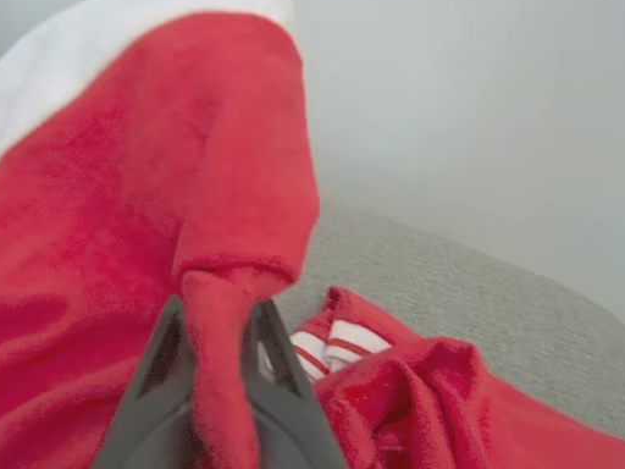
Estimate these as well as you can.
<question>What's the distance from my viewpoint to the surface at (523, 5)?</question>
<answer>around 37.8 cm</answer>
<question>What's the distance from my viewpoint to the surface at (552, 101)?</question>
<answer>around 42.8 cm</answer>
<question>What's the distance from my viewpoint to the surface at (388, 106)?</question>
<answer>around 43.5 cm</answer>
<question>What's the distance from my viewpoint to the surface at (325, 126)?</question>
<answer>around 44.8 cm</answer>
<question>What's the distance from my viewpoint to the surface at (419, 29)?</question>
<answer>around 39.0 cm</answer>
